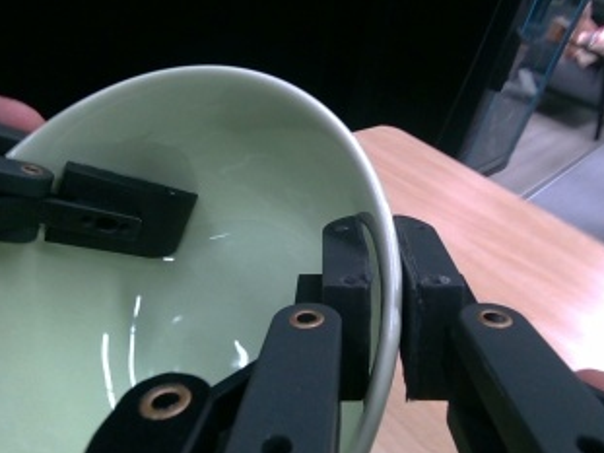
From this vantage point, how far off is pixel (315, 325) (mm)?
It's about 66 mm away.
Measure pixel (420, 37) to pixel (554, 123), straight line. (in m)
About 2.133 m, straight-line.
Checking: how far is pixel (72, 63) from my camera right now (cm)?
Pixel (72, 63) sits about 83.3 cm away.
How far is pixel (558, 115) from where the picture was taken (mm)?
2945 mm from the camera.
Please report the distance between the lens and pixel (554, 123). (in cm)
Approximately 280.1 cm.
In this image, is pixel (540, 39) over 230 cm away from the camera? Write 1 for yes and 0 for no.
0
